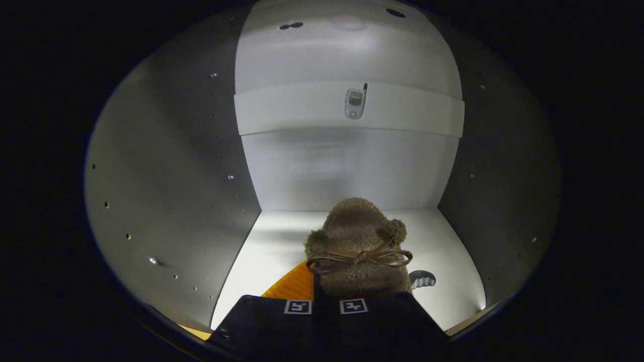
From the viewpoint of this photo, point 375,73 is 14.9 cm away.
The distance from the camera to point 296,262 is 16.8 cm.
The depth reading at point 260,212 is 26.2 cm.
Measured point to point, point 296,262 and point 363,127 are 20.2 cm apart.
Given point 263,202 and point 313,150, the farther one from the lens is point 263,202.
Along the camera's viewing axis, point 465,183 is 18.4 cm out.
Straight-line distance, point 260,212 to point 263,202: 2.0 cm.
